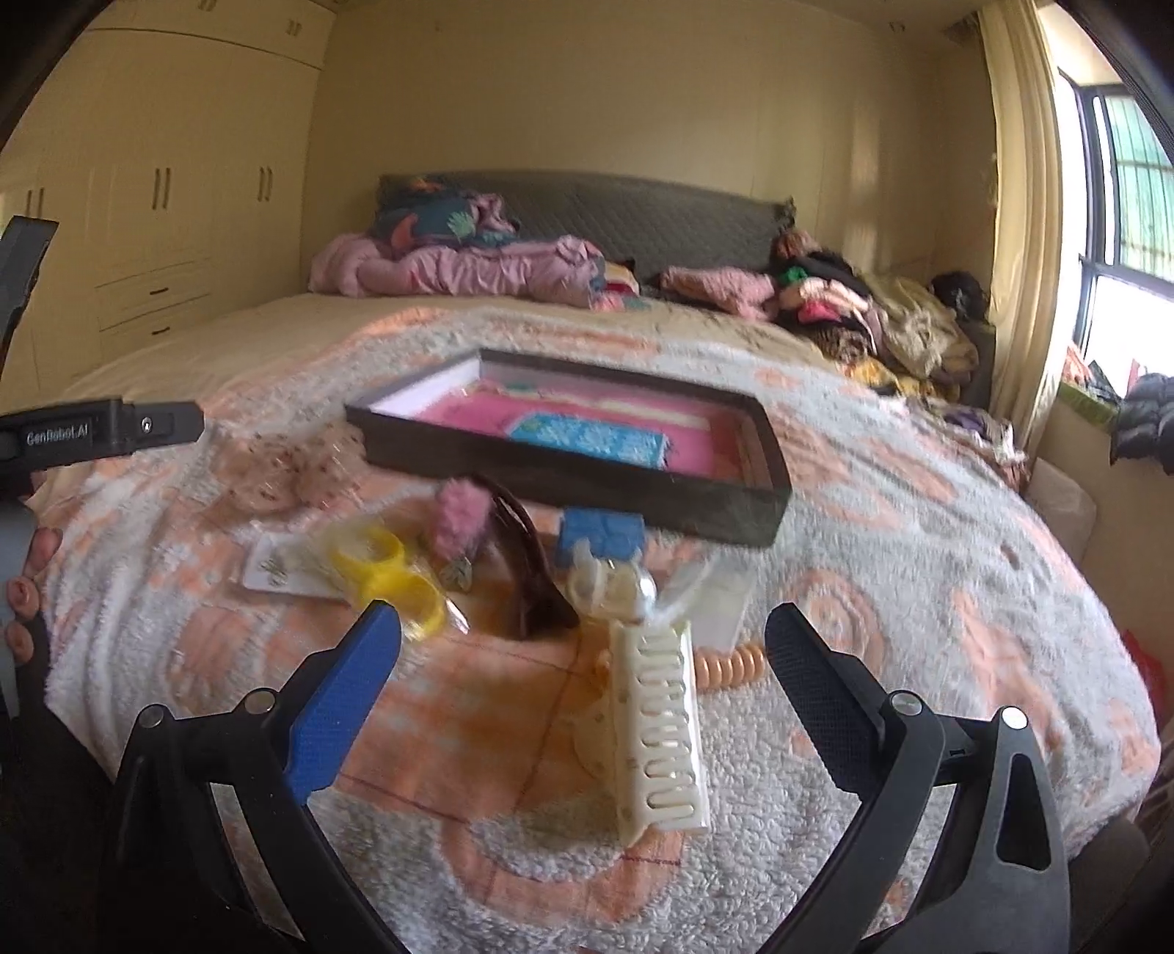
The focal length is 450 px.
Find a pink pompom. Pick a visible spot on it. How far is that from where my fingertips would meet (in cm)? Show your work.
Where the fingertips would meet: pixel (586, 606), depth ≈ 12.9 cm
Pink pompom: pixel (462, 505), depth ≈ 20.5 cm
Forward = object depth - fingertip depth = 20.5 - 12.9 = 7.6 cm
Right of the fingertips ≈ -5.7 cm
Down from the fingertips ≈ -2.6 cm
Straight-line distance = sqrt(forward^2 + right^2 + down^2) = sqrt(7.6^2 + (-5.7)^2 + (-2.6)^2) = 9.8 cm
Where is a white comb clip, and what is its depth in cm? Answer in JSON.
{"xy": [646, 740], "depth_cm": 11.5}
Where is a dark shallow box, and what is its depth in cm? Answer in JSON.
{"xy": [739, 505], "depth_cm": 24.2}
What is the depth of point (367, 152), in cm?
193.8
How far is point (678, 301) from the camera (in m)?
1.75
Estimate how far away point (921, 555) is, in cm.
24.8
